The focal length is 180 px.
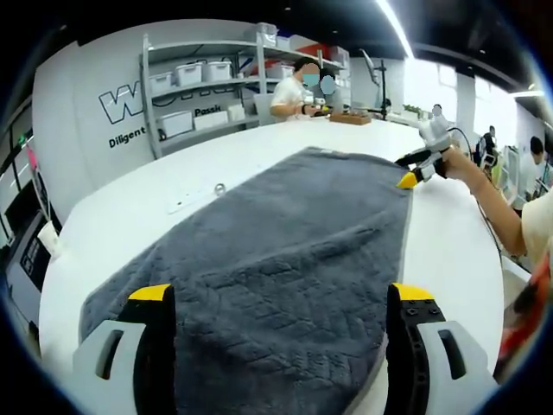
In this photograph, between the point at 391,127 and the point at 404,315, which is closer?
the point at 404,315

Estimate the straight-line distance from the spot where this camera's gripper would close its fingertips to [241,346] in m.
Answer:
0.074

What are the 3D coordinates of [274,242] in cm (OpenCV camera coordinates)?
(-0.7, 4.5, 22.8)

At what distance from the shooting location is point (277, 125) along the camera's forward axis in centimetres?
109.2

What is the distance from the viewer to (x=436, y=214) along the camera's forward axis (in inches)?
9.51

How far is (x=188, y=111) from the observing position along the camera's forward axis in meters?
1.815

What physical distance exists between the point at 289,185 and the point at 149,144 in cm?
243.4

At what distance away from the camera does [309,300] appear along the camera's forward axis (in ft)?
0.516

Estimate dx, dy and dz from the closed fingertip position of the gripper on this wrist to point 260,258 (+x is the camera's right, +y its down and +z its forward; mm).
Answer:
(-20, 10, 82)

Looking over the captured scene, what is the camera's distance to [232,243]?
230mm

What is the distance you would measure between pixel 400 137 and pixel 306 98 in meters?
0.920

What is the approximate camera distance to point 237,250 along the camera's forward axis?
0.220 metres

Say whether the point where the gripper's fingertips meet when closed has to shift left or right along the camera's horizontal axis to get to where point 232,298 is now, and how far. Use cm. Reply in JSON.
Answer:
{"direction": "left", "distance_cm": 4.5}

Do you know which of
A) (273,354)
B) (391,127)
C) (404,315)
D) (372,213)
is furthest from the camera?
(391,127)

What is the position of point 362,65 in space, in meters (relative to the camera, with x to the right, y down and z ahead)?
(2.383, -4.090, 3.721)

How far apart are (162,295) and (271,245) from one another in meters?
0.153

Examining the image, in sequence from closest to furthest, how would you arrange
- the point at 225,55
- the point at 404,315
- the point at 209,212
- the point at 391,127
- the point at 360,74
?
1. the point at 404,315
2. the point at 209,212
3. the point at 391,127
4. the point at 225,55
5. the point at 360,74

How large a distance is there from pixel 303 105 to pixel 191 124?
1.449m

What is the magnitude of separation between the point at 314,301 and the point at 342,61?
17.427ft

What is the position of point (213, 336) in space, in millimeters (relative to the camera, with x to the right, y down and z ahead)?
(-59, 116, 126)

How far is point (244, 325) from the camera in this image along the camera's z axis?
5.42 inches

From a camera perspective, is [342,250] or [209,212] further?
[209,212]

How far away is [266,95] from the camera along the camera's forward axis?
1556mm

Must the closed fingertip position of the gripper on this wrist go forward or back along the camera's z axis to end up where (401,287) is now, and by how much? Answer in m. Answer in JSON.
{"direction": "back", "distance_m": 0.036}

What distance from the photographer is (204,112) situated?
2301mm

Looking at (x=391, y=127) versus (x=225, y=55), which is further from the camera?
(x=225, y=55)

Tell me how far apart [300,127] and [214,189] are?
0.771 meters
